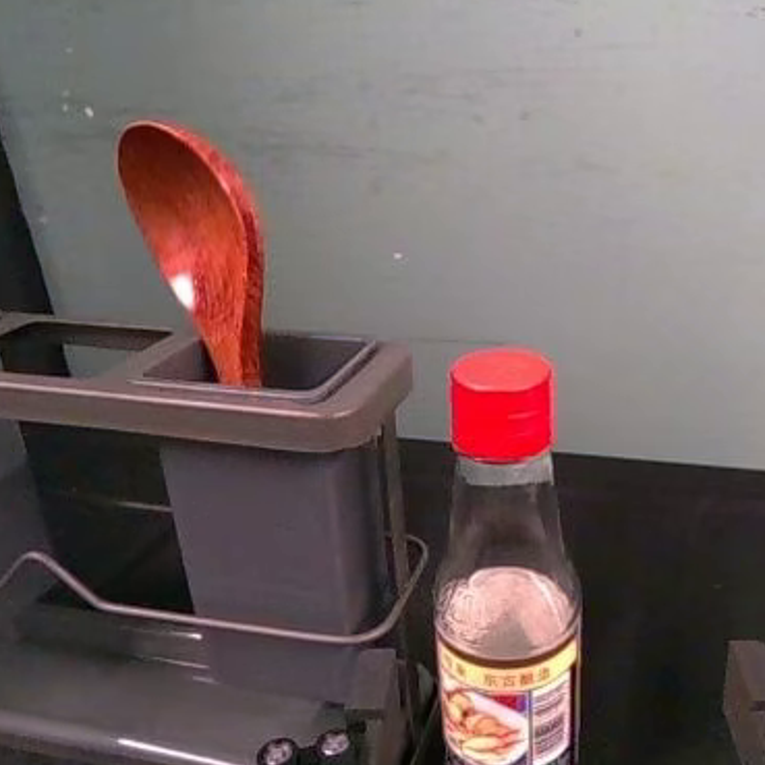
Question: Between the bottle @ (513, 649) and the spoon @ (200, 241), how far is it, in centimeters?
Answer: 16.4

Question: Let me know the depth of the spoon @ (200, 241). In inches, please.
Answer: 10.5

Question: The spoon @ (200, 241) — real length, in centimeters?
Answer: 7.7

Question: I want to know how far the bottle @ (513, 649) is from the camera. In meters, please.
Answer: 0.240

